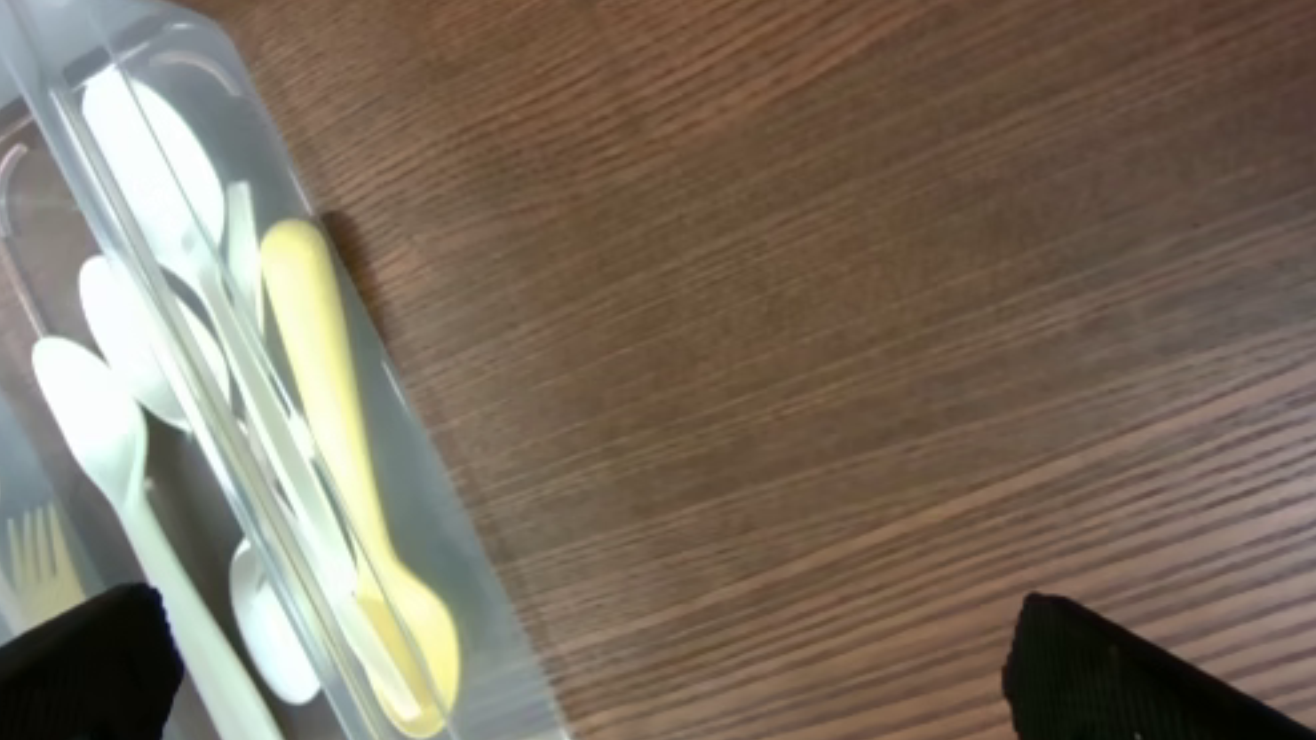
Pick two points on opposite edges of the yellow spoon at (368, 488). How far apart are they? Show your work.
True size ~ 15.7 cm
Endpoints: (295, 221), (436, 732)
Apparent size = sqrt((436 - 295)**2 + (732 - 221)**2) = 530 px
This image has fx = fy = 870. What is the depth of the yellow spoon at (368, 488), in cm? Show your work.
Distance = focal length * true size / apparent size = 870 * 15.7 / 530 = 25.8 cm
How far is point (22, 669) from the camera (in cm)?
7.1
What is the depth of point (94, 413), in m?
0.27
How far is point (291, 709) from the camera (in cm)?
27.9
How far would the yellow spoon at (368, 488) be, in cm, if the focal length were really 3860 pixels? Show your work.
Distance = focal length * true size / apparent size = 3860 * 15.7 / 530 = 114.3 cm
